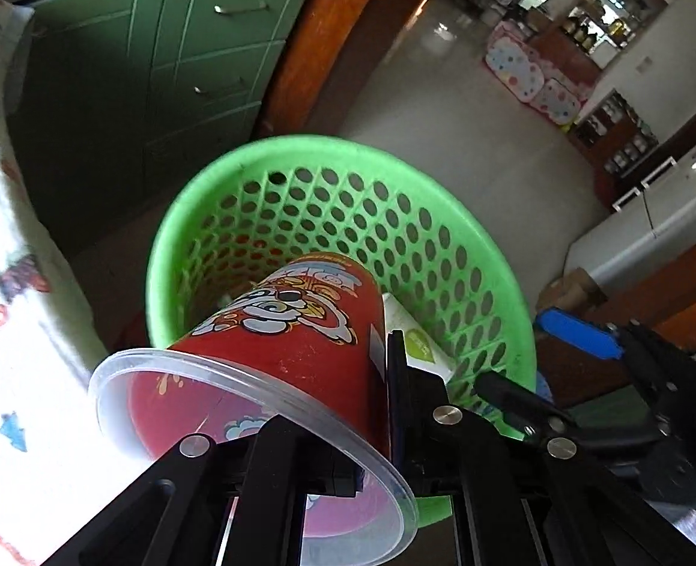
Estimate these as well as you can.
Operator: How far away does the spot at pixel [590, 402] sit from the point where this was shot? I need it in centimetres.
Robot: Estimated at 90.6 centimetres.
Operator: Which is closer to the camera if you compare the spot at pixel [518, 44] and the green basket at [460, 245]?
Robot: The green basket at [460, 245], it seems.
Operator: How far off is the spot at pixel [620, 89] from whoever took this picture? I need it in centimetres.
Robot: It's 263.4 centimetres away.
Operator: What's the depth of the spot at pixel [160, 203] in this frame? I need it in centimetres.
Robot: 96.8 centimetres, roughly.
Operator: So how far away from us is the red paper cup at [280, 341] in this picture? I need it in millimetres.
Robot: Estimated at 93 millimetres.
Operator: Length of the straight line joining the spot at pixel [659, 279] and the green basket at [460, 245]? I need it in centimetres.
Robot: Around 95.3 centimetres.
